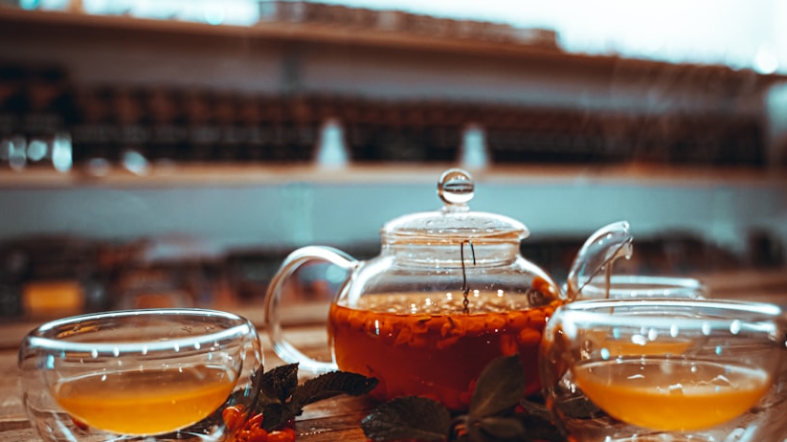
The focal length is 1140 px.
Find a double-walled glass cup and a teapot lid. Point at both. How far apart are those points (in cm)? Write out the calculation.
Double-walled glass cup: at (676, 383), depth ≈ 43.6 cm
Teapot lid: at (453, 218), depth ≈ 53.4 cm
Gap across the image ≈ 10.9 cm
Depth gap = 53.4 - 43.6 = 9.8 cm
Distance = √(gap across the image² + depth gap²) = √(10.9² + 9.8²) = 14.7 cm
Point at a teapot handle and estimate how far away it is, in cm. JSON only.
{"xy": [275, 302], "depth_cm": 56.0}
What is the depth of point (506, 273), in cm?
53.7
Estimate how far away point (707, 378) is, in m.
0.434
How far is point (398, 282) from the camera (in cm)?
54.1
